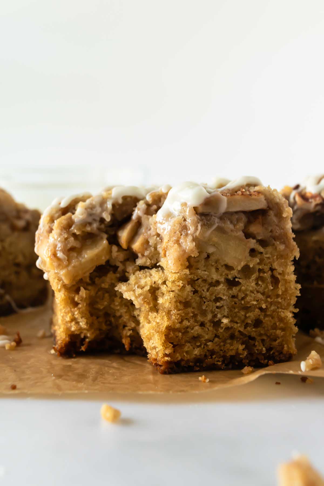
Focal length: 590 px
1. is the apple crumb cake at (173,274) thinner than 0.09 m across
Yes
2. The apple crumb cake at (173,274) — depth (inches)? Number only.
6.1
